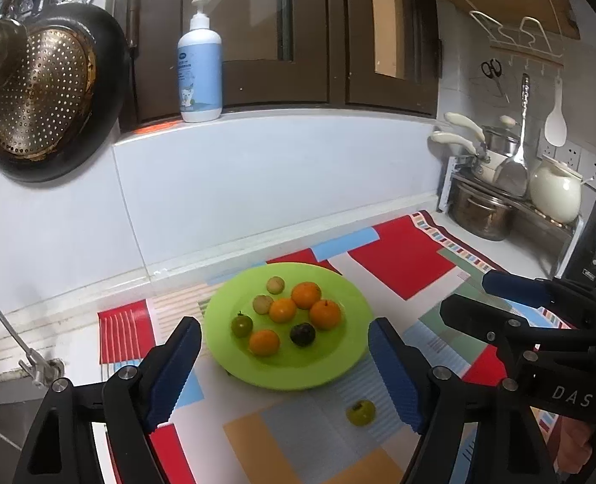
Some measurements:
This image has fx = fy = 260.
- The spot at (187, 135) farther than the spot at (424, 375) by, in m? Digits only.
= 0.221
- Tell me how far into the scene the spot at (410, 417) sits, measured from the camera. Use m. Digits only.
= 0.063
- the camera and the spot at (236, 442) more than 0.4 meters apart? Write 1 for yes and 0 for no.
= 0
